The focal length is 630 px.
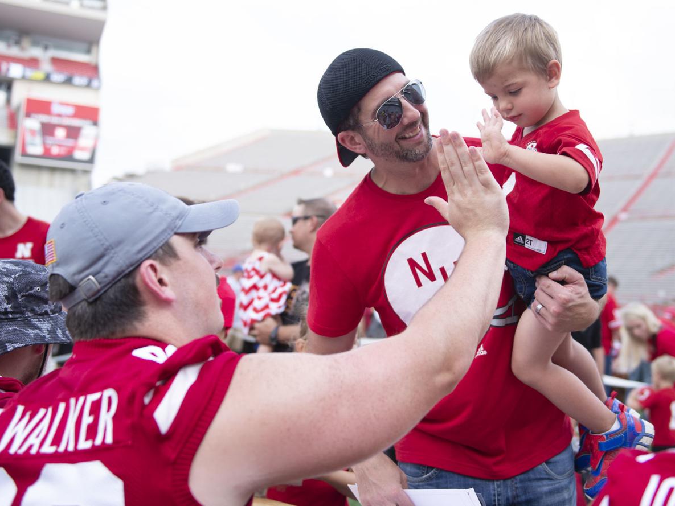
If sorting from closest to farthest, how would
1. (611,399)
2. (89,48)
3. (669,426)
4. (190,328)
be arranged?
(190,328) → (611,399) → (669,426) → (89,48)

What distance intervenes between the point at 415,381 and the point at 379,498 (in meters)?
1.03

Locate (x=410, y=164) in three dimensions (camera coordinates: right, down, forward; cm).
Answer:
(26, -32, 229)

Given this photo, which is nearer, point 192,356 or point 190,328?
point 192,356

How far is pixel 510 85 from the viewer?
233 cm

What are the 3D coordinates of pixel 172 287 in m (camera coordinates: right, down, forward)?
(-0.37, 0.08, 1.44)

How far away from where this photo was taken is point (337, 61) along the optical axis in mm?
2387

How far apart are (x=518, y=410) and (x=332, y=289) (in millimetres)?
806

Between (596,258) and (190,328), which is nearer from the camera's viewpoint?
(190,328)

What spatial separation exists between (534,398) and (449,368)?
3.98 ft

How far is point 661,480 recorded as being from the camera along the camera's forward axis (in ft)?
3.40

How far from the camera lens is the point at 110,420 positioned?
3.98 feet

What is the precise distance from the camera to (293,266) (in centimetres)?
528

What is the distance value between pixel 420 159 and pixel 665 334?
20.7 ft

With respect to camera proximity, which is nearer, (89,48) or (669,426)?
(669,426)

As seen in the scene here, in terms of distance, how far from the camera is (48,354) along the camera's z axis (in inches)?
88.3

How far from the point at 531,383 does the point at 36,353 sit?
169cm

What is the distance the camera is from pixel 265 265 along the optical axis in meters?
5.12

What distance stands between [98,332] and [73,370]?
0.31 feet

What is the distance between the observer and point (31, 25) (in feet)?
89.0

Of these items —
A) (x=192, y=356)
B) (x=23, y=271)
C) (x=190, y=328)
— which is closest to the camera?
(x=192, y=356)

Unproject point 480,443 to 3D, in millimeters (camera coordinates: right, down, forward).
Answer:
(510, 681, 2259)

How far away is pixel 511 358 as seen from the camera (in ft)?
7.34
